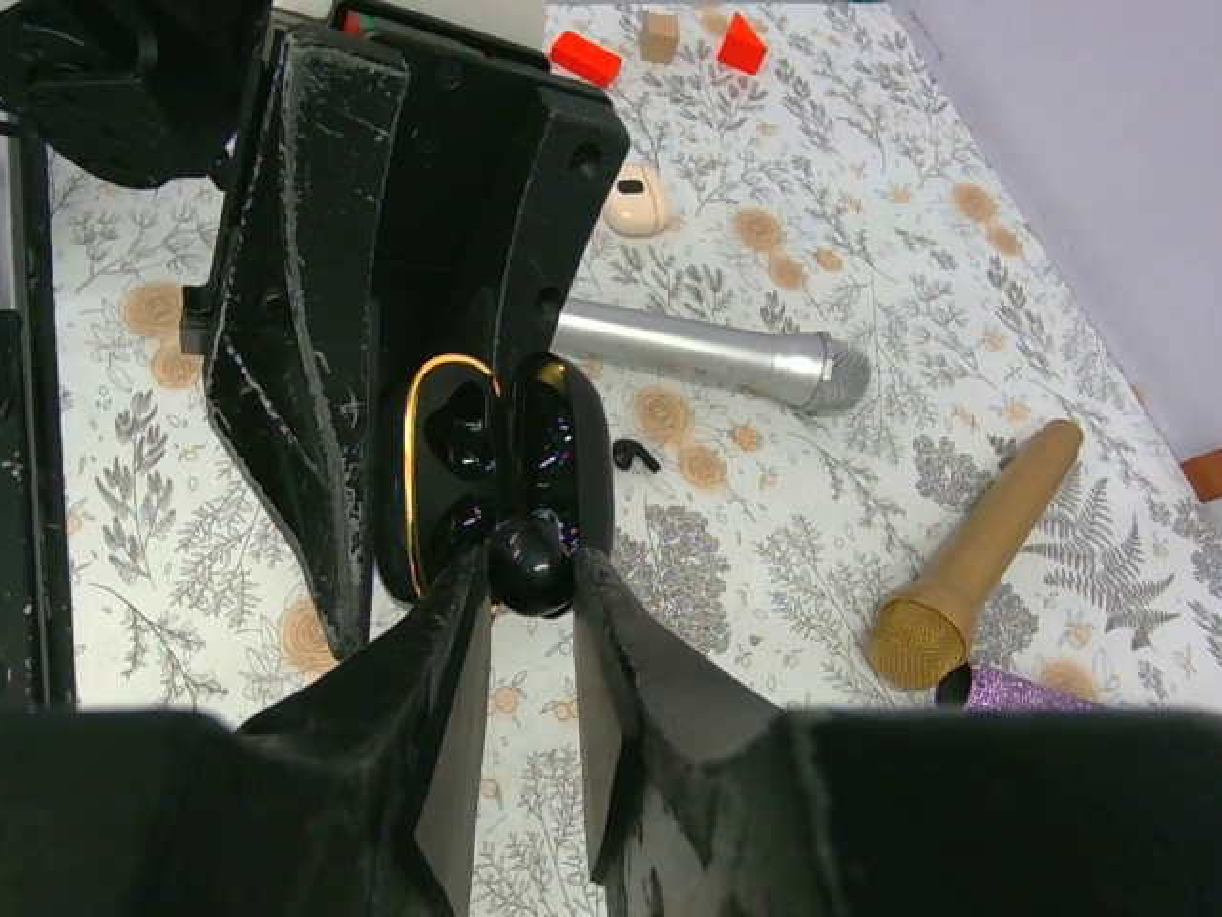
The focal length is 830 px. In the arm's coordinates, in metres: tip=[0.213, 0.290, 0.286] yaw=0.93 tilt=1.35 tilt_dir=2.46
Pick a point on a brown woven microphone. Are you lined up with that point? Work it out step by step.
Brown woven microphone: at (917, 648)
Where the gripper would land if lowered vertically: (530, 569)
Gap right in the picture: about 0.251 m
Gap up in the picture: about 0.062 m, after correcting for the viewing angle (in raw pixels, the point is below the landing spot)
Picture right, in the arm's axes = (cos(yaw), sin(yaw)) = (cos(0.93), sin(0.93)) = (0.598, 0.802)
Picture up, in the arm's axes = (-sin(yaw), cos(yaw)) = (-0.802, 0.598)
Move = gap right * picture right + gap up * picture up = 0.251 * (0.598, 0.802) + 0.062 * (-0.802, 0.598) = (0.100, 0.238) m
New position = tip + move = (0.213, 0.290) + (0.100, 0.238) = (0.313, 0.528) m
Length of the move = sqrt(0.100^2 + 0.238^2) = 0.258 m
Lined up (within 0.02 m)? 0.258 >= 0.02, so no
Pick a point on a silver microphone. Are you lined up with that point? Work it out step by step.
Silver microphone: at (804, 371)
Where the gripper would land if lowered vertically: (530, 569)
Gap right in the picture: about 0.210 m
Gap up in the picture: about 0.227 m
Picture right, in the arm's axes = (cos(yaw), sin(yaw)) = (cos(0.93), sin(0.93)) = (0.598, 0.802)
Picture up, in the arm's axes = (-sin(yaw), cos(yaw)) = (-0.802, 0.598)
Move = gap right * picture right + gap up * picture up = 0.210 * (0.598, 0.802) + 0.227 * (-0.802, 0.598) = (-0.056, 0.304) m
New position = tip + move = (0.213, 0.290) + (-0.056, 0.304) = (0.157, 0.594) m
Length of the move = sqrt((-0.056)^2 + 0.304^2) = 0.309 m
Lined up (within 0.02 m)? 0.309 >= 0.02, so no
